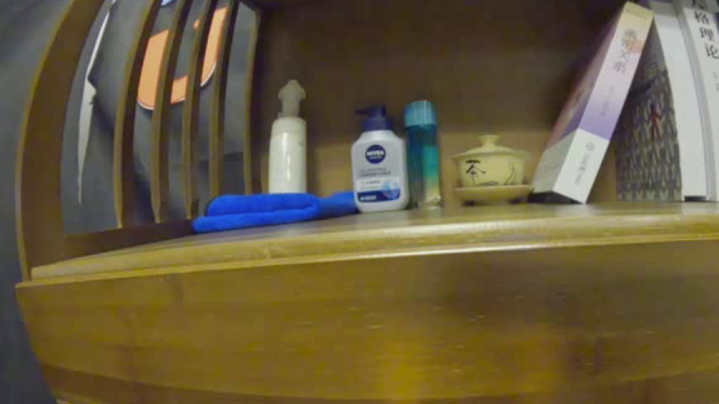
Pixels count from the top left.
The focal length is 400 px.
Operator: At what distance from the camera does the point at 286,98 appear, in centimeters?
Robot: about 50.0 cm
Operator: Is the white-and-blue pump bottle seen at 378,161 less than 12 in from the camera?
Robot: no
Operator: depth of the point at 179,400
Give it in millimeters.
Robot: about 160 mm
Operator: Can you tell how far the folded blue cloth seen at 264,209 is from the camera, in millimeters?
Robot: about 378 mm
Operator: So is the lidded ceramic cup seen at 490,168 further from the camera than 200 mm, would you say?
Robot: yes
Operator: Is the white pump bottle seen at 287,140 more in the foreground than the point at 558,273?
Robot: no
